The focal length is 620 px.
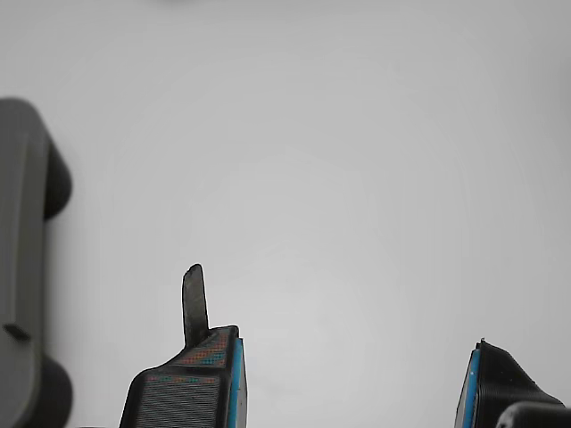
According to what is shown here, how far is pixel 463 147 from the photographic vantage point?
33.1 centimetres

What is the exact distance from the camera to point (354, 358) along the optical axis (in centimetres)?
28.1

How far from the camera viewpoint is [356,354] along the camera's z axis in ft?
0.924

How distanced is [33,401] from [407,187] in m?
0.214

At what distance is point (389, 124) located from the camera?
337 mm

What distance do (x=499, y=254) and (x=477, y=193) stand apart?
3.6 centimetres

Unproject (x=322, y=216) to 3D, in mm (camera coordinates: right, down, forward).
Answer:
(13, -6, 312)

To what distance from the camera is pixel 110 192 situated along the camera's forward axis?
1.041 feet

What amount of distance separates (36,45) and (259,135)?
0.177 metres

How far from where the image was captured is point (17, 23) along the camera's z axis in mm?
377

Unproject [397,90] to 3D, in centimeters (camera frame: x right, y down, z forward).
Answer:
(5.9, -8.0, 34.7)

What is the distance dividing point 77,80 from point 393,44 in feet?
0.652

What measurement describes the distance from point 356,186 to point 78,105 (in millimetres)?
172

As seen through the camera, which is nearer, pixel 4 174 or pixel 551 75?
pixel 4 174

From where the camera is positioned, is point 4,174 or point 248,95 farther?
point 248,95

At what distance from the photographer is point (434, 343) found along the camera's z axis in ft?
0.930

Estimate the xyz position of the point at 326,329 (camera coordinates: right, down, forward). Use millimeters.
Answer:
(14, 48, 287)

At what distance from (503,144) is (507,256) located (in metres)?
0.070

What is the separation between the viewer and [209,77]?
35.0cm

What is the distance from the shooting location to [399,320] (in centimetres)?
28.9
